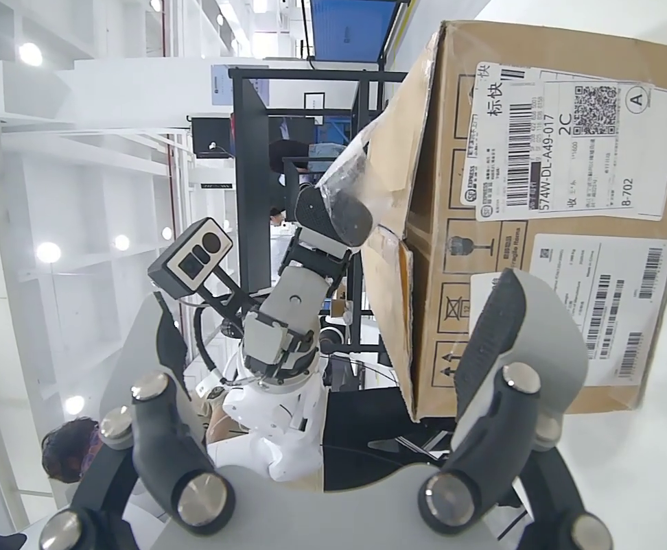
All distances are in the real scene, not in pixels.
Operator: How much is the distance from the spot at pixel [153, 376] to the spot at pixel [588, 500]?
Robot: about 350 mm
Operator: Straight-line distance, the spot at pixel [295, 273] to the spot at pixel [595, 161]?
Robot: about 212 mm
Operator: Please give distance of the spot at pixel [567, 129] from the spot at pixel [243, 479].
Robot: about 219 mm
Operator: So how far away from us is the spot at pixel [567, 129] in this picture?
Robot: about 174 mm
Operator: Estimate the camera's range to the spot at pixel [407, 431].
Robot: about 975 mm
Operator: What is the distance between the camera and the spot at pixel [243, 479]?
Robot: about 65 mm
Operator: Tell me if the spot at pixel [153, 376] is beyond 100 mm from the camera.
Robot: no
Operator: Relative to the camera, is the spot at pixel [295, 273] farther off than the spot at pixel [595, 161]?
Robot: yes
